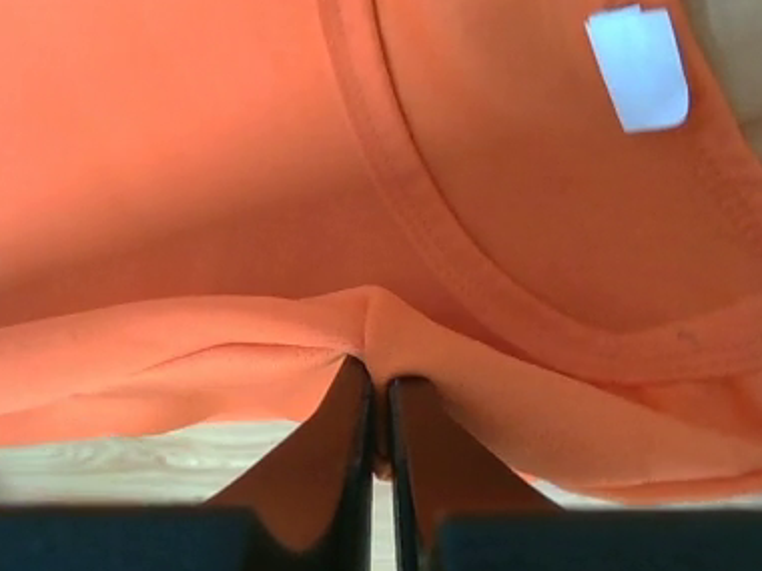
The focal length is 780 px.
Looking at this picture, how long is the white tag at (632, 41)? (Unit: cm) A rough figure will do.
3 centimeters.
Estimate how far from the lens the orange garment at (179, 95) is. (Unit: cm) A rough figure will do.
24 centimeters.
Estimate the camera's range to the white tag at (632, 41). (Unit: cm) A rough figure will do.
16 centimeters.
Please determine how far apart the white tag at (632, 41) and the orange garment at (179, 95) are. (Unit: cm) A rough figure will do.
14 centimeters.
